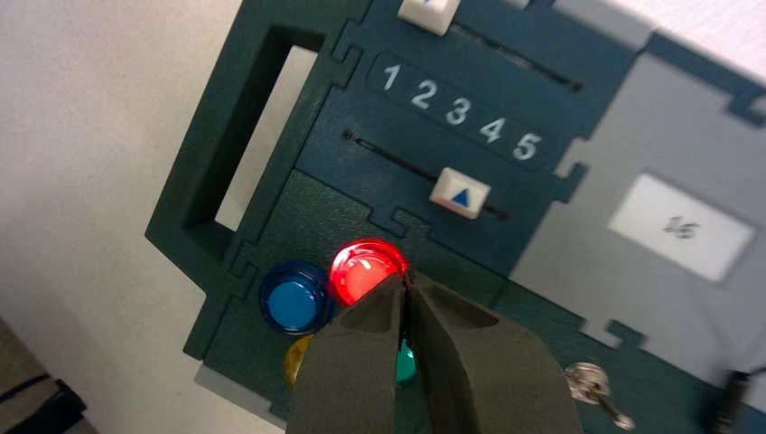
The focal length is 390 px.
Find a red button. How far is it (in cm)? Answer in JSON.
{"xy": [370, 258], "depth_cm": 15.6}
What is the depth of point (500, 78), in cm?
14.9
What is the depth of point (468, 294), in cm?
16.0
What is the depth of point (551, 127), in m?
0.150
